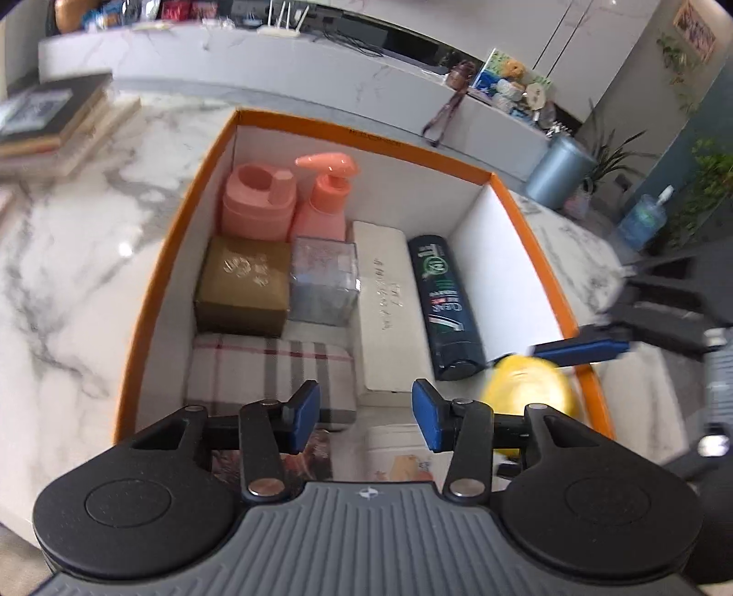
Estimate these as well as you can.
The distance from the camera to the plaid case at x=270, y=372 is 19.8 centimeters.
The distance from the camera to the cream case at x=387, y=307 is 24.8 centimeters.
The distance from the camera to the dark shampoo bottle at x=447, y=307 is 26.6 centimeters.
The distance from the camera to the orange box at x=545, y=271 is 20.0 centimeters.
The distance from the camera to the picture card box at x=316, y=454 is 17.7 centimeters.
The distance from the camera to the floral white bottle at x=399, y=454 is 21.5 centimeters.
